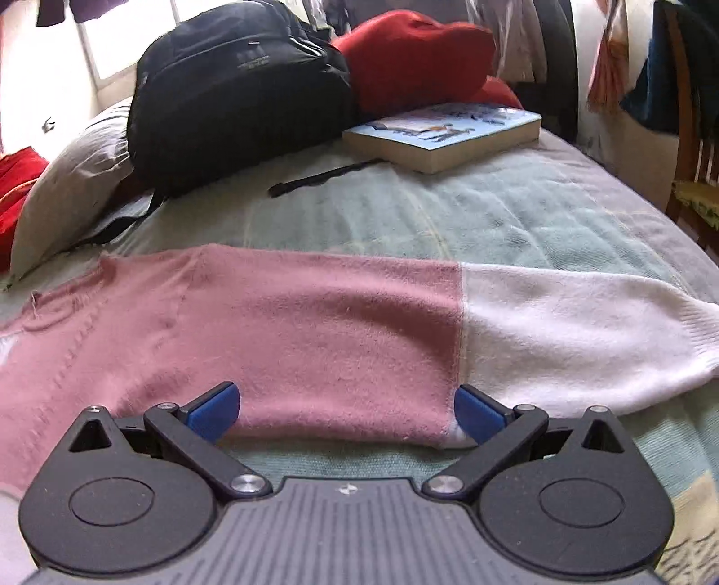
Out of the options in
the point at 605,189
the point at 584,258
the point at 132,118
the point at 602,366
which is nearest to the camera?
the point at 602,366

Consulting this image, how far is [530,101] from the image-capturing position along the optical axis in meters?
1.220

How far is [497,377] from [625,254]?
172 mm

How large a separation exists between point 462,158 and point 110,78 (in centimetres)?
273.2

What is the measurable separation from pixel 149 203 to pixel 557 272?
1.859ft

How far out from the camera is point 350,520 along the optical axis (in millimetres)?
48

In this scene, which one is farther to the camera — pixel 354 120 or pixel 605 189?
pixel 354 120

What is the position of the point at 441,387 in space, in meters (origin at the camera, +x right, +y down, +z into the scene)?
(0.042, 0.035, 0.143)

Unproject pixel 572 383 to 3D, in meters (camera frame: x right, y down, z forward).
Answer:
(0.106, 0.035, 0.130)

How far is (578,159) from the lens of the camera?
0.348 meters

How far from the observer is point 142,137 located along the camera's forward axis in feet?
1.088

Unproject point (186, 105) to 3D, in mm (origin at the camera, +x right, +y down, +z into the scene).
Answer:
(-201, -254, 325)

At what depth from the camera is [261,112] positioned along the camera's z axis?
0.371 metres

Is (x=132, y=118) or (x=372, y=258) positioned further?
(x=132, y=118)

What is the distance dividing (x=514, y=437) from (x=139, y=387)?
17.7cm

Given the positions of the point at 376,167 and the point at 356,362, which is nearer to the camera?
the point at 356,362

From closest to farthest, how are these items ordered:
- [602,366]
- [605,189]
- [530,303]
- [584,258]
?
[602,366] → [530,303] → [584,258] → [605,189]

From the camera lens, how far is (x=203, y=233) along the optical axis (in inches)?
12.39

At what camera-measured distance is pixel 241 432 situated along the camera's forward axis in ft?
0.463

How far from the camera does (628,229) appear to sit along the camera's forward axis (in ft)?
0.700

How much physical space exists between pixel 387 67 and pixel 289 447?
61.7 cm

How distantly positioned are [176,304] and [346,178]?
0.232 meters

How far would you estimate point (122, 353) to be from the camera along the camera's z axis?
18.4 cm
